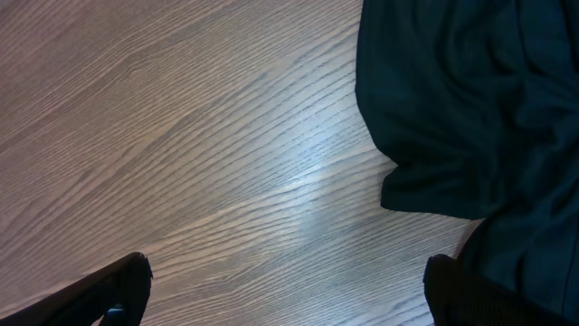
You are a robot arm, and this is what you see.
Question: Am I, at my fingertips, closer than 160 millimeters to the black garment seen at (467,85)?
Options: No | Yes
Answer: No

